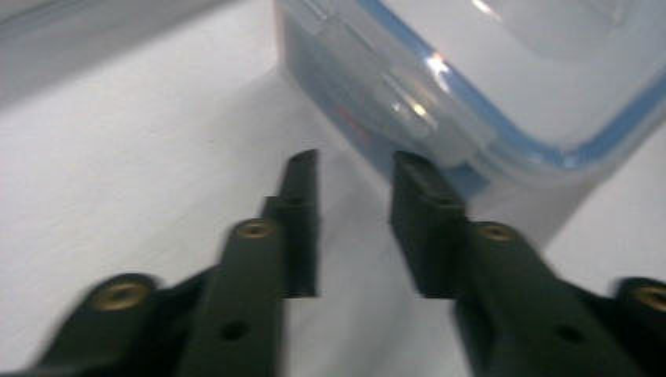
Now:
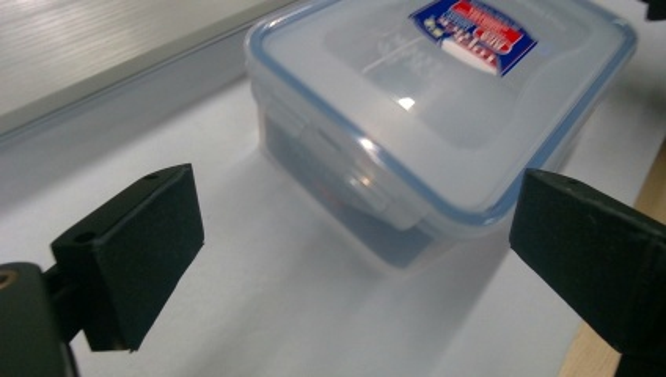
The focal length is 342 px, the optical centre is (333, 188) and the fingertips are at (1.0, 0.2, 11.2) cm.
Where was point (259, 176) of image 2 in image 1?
[275, 99]
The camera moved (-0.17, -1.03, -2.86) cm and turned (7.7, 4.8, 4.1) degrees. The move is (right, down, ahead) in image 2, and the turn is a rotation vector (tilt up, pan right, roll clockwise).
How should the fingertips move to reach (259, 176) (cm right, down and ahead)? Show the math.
In image 1: (275, 99)
Lens distortion: small
Without the rotation = (275, 99) rotated by (-7.7, -4.8, -4.1) degrees = (242, 151)
Shift in y = 151 − 176 = -25 px
Pixels from centre = 151 − 188 = -37 px
Depth = (focal length × move down − pixels from centre × move ahead) ÷ shift = (342 × (-1.03) − (-37) × (-2.86)) ÷ (-25) = (-352.26 − 105.82) ÷ (-25) = -458.08 ÷ (-25) = 18.3 cm
Right of the camera = (x − centre x) × depth ÷ focal length = (259 − 333) × 18.3 ÷ 342 = -4.0 cm
Down from the camera = (y − centre y) × depth ÷ focal length = (176 − 188) × 18.3 ÷ 342 = -0.6 cm
Offset = (right, down, depth) − fingertips = (-4.0, -0.6, 18.3) − (1.0, 0.2, 11.2) = (-5.0, -0.8, 7.1) cm
Between the fingers? no
